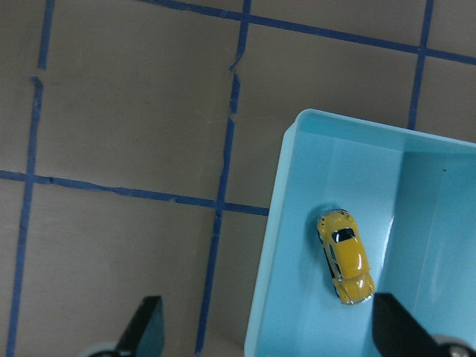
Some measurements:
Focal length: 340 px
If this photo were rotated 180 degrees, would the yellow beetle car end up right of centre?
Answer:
no
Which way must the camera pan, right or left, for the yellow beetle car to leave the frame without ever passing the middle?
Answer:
left
